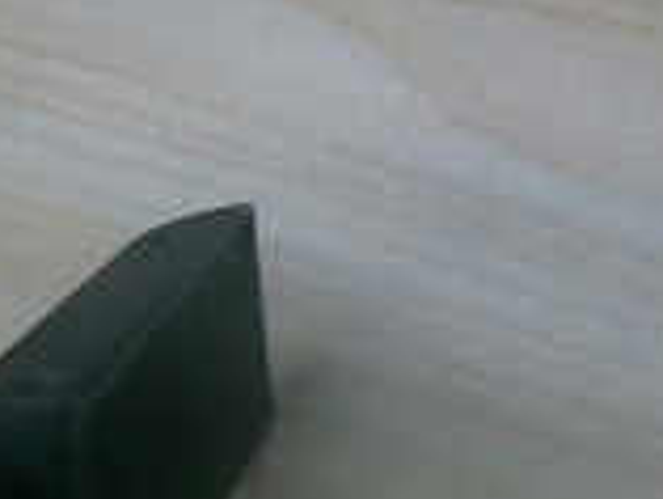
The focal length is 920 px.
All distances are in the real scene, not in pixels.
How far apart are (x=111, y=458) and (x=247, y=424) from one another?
3.0cm

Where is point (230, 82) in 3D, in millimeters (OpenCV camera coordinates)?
(-13, -23, 130)

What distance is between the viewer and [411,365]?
0.108 metres

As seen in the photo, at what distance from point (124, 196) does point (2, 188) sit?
0.016 meters

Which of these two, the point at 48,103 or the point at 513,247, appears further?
the point at 48,103

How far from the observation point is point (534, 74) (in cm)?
12.2

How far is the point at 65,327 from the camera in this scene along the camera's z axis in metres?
0.072

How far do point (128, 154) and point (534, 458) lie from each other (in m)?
0.066

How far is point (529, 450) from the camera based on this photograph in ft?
0.331

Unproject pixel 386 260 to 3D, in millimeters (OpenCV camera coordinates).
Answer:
(7, 1, 114)

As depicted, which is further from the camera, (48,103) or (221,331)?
(48,103)

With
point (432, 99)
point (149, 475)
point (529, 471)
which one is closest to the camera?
point (149, 475)

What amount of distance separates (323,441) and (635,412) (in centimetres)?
3.5

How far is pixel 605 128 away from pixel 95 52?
0.072 metres

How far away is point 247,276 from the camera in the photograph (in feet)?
0.287

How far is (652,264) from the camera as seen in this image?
0.350 ft

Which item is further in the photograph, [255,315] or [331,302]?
[331,302]

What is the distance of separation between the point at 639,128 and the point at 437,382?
4.2 centimetres

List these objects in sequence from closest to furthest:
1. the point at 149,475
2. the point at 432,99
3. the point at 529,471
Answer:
the point at 149,475 < the point at 529,471 < the point at 432,99

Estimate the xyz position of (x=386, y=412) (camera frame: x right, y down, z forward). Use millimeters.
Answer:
(7, 18, 106)

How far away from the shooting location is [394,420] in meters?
0.105

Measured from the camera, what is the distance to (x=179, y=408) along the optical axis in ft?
0.251

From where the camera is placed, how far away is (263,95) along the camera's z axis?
0.421 feet
